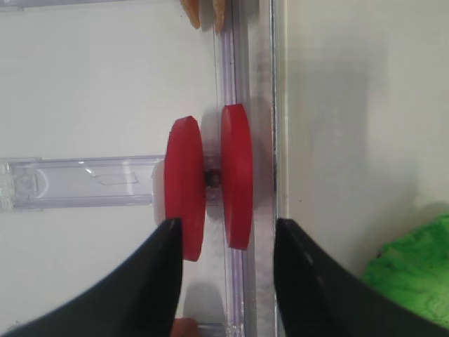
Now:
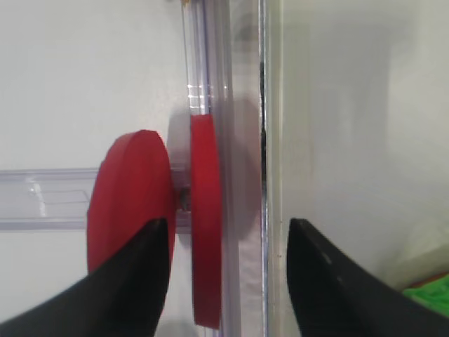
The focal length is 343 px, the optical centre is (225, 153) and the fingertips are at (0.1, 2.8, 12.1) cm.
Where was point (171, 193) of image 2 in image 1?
[203, 174]
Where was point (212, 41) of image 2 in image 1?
[237, 60]
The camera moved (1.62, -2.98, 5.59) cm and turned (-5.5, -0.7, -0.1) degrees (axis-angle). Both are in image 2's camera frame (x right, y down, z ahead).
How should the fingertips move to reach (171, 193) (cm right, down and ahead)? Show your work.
Match in image 1: (203, 174)
Lens distortion: small
With the camera's turn undone = (203, 174) rotated by (5.5, 0.7, 0.1) degrees = (207, 141)
Parallax in y = 141 - 193 = -52 px
Pixels from centre = 141 - 153 = -12 px
Depth = (focal length * move down - pixels from centre * move ahead) / parallax = (343 * (-2.98) - (-12) * 5.59) / (-52) = (-1022.14 - (-67.08)) / (-52) = -955.06 / (-52) = 18.4 cm
Right of the camera = (x - centre x) * depth / focal length = (171 - 225) * 18.4 / 343 = -2.9 cm
Down from the camera = (y - centre y) * depth / focal length = (193 - 153) * 18.4 / 343 = 2.1 cm
From the fingertips = (right, down, depth) - fingertips = (-2.9, 2.1, 18.4) - (0.1, 2.8, 12.1) = (-3.0, -0.7, 6.3) cm
Between the fingers? no
